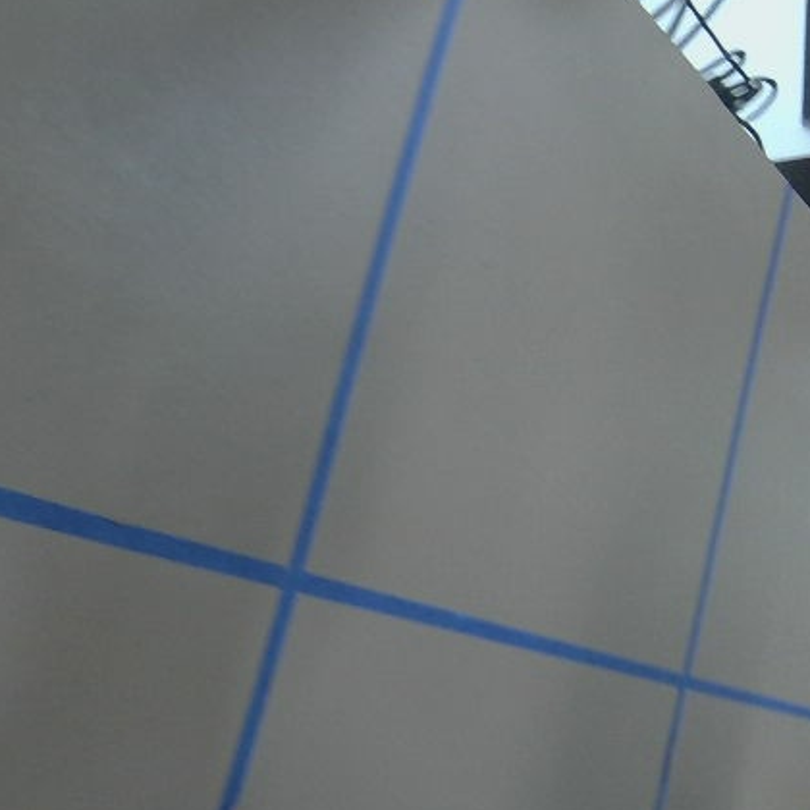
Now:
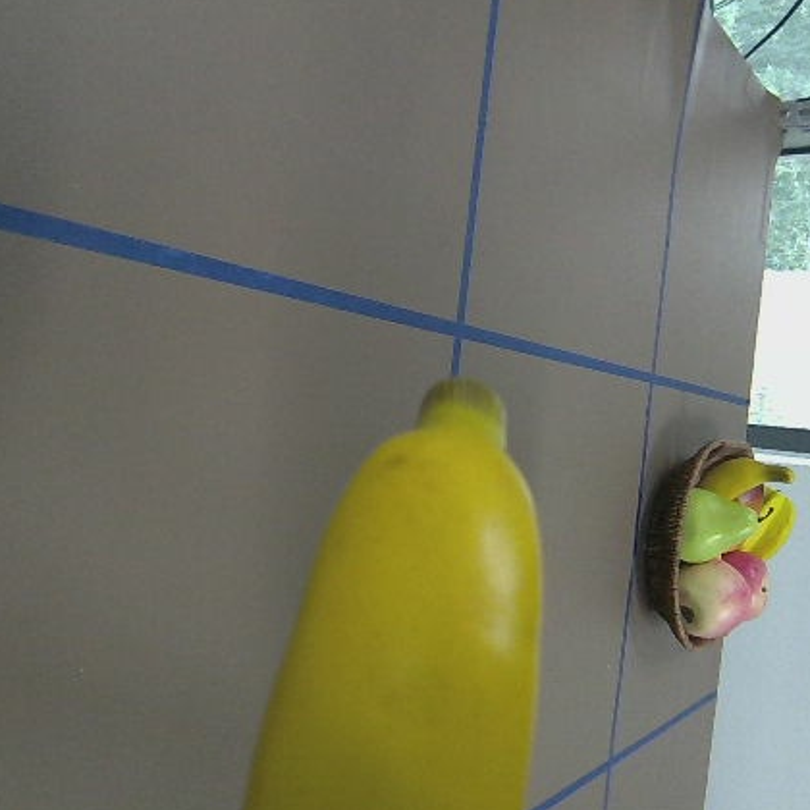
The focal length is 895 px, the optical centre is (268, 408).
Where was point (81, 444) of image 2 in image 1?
[369, 785]
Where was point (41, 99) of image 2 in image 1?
[388, 500]
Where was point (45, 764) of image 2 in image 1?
out of view
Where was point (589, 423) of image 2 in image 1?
[796, 773]
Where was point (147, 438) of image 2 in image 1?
[418, 781]
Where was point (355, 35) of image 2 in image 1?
[624, 427]
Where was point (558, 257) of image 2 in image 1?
[779, 609]
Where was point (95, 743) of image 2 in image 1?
out of view
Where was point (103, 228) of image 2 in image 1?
[414, 600]
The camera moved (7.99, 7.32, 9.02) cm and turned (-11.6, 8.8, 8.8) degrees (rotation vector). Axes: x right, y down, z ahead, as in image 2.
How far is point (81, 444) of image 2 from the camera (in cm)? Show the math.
Match in image 1: (369, 785)
Lens distortion: small
Corrected for the turn = (369, 785) rotated by (11.6, -8.8, -8.8) degrees = (269, 576)
Parallax in x = 269 - 81 = 188 px
Pixels from centre = 269 - 268 = 1 px
Depth = (focal length * move right - pixels from centre * move ahead) / parallax = (895 * 7.99 - 1 * 9.02) / 188 = (7151.05 - 9.02) / 188 = 7142.03 / 188 = 38.0 cm
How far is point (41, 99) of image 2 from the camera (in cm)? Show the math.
Match in image 1: (388, 500)
Lens distortion: small
Corrected for the turn = (388, 500) rotated by (11.6, -8.8, -8.8) degrees = (249, 310)
Parallax in y = 310 - 99 = 211 px
Pixels from centre = 310 - 408 = -98 px
Depth = (focal length * move down - pixels from centre * move ahead) / parallax = (895 * 7.32 - (-98) * 9.02) / 211 = (6551.4 - (-883.96)) / 211 = 7435.36 / 211 = 35.2 cm
